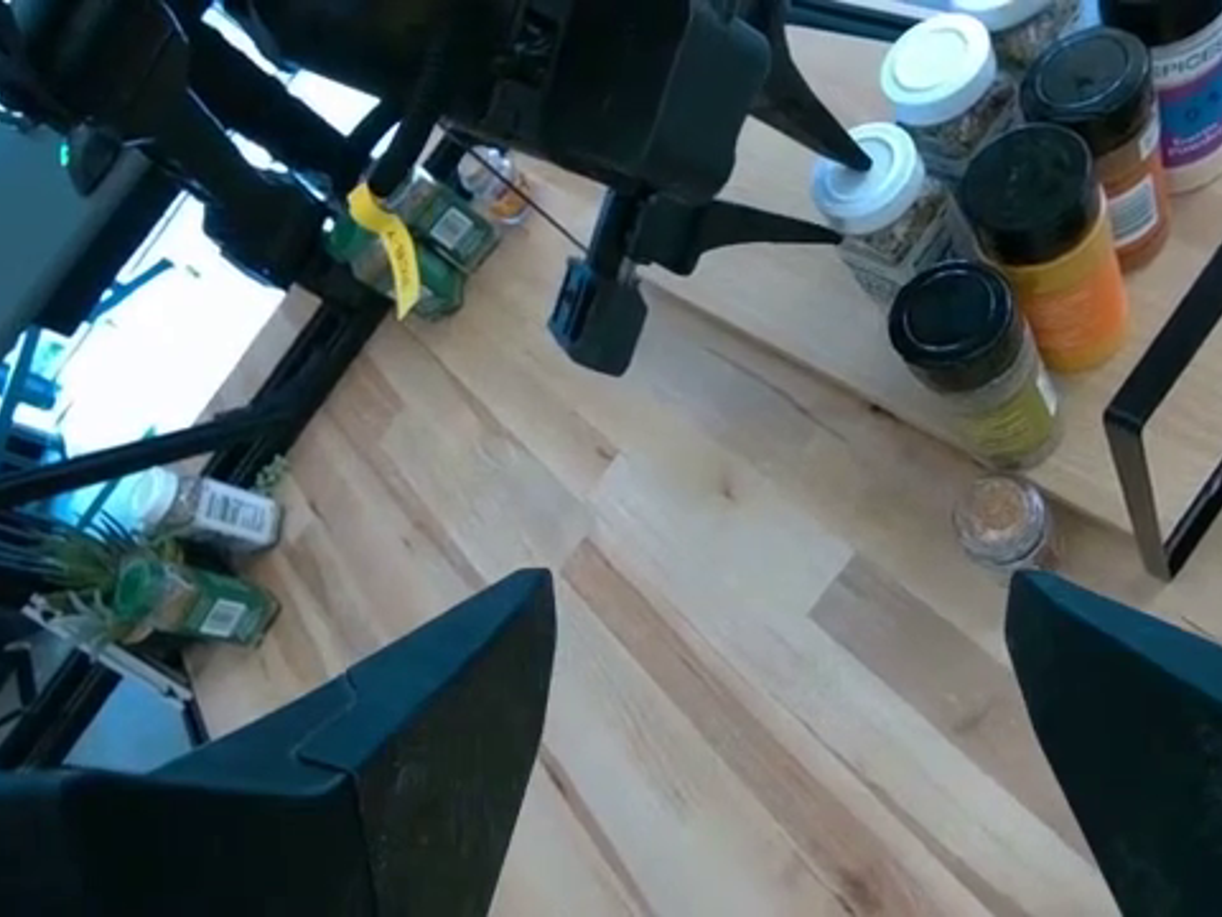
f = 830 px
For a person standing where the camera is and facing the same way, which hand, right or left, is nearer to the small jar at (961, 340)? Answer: Right.
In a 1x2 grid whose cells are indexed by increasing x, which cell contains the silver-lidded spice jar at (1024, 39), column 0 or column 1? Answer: Column 1.
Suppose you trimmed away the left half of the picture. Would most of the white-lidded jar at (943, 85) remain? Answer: Yes.
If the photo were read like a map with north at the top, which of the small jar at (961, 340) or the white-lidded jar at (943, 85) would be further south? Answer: The small jar.
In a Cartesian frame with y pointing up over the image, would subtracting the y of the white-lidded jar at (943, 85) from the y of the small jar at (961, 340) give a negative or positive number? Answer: Negative.
